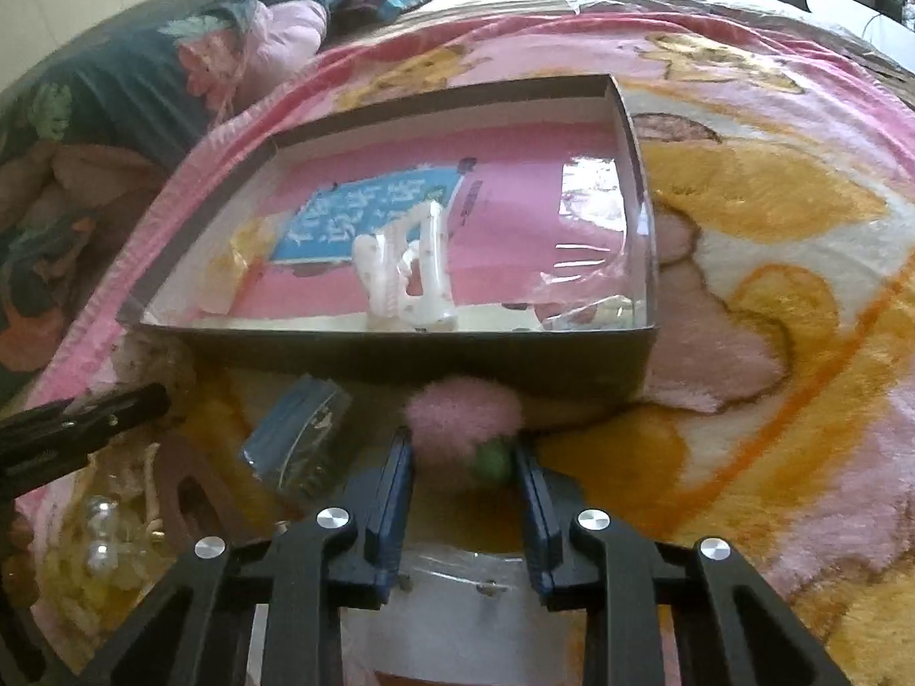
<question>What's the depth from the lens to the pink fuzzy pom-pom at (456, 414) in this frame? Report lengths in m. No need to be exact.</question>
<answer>0.12</answer>
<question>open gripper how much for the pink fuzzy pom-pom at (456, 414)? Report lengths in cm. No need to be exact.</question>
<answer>3</answer>
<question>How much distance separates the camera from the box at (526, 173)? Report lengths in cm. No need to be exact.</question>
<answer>23</answer>
